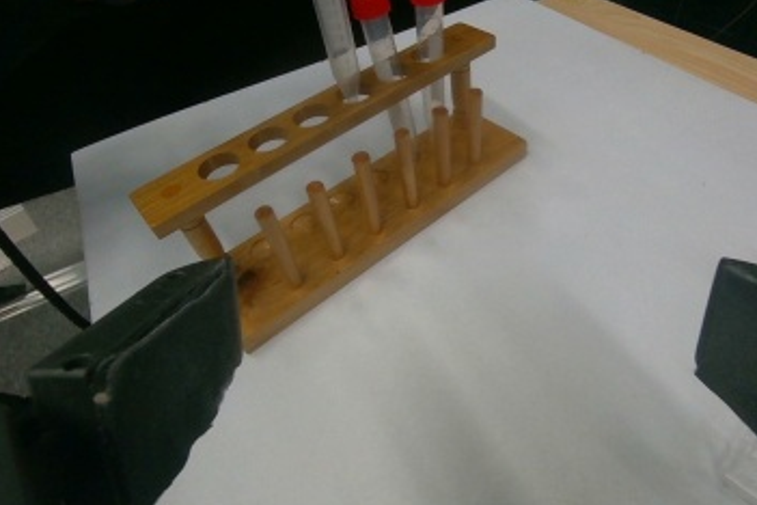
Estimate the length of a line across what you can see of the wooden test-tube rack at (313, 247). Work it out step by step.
True size ≈ 10.5 cm
Edge pixels: (299, 101), (400, 244)
Size in the image = √((400 - 299)² + (244 - 101)²) = 175 px
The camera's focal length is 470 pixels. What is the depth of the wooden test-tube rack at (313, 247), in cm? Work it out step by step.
Distance from the camera = focal length · true size / size in the image = 470 · 10.5 / 175 = 28.2 cm
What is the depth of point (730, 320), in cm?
7.3
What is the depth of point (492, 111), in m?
0.401
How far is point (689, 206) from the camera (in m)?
0.307
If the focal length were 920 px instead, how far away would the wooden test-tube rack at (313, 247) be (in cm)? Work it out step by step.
Distance from the camera = focal length · true size / size in the image = 920 · 10.5 / 175 = 55.2 cm
